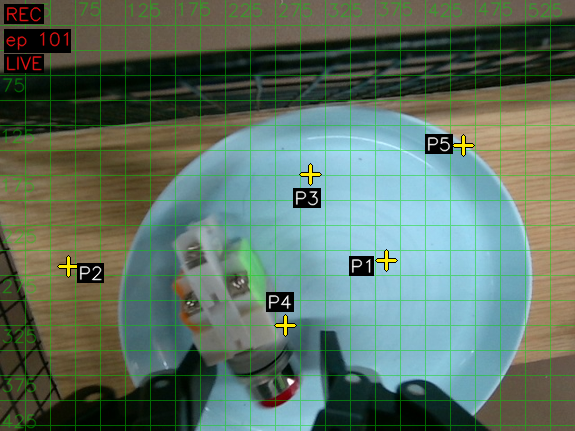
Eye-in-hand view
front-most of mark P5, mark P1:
mark P5
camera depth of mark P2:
6.1 inches
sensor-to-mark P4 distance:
6.7 inches
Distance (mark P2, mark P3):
4.5 inches
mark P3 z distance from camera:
6.0 inches
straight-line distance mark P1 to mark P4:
2.3 inches
